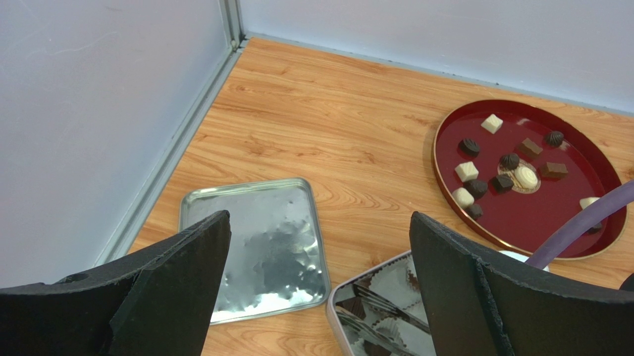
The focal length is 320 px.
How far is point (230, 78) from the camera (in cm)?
60.5
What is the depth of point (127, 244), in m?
0.447
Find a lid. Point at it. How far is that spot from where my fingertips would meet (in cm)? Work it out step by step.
Where the fingertips would meet: at (319, 222), depth ~ 14.9 cm
Lid: at (253, 252), depth ~ 42.9 cm
Ahead = object depth - fingertip depth = 42.9 - 14.9 = 28.0 cm
Right of the fingertips ~ -9.0 cm
Down from the fingertips ~ 7.7 cm
Distance = sqrt(ahead**2 + right**2 + down**2) = sqrt(28.0**2 + (-9.0)**2 + 7.7**2) = 30.4 cm
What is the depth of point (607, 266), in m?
0.455
